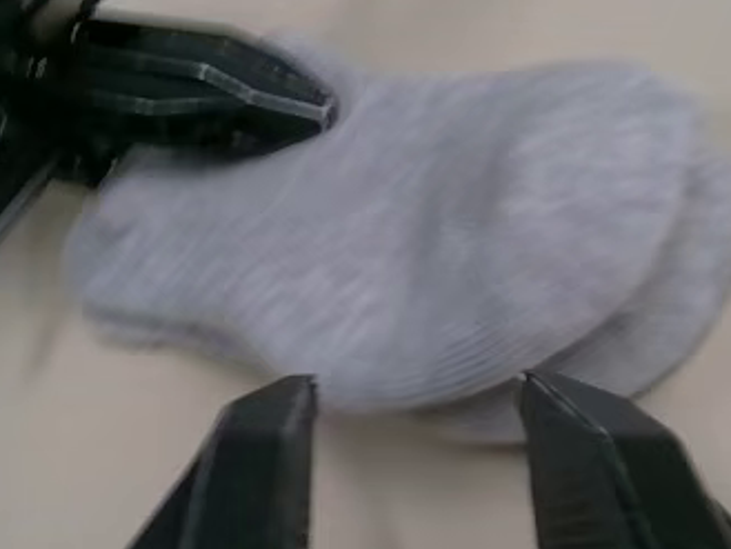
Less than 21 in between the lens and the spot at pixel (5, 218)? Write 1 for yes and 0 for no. 1
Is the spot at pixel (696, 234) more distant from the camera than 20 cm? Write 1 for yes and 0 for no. 0
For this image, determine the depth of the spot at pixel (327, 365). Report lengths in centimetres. 14.4 cm
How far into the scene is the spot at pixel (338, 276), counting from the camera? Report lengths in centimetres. 15.9 cm
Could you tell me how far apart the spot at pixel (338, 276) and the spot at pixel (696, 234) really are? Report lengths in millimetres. 62 mm
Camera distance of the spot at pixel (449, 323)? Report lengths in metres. 0.130 m
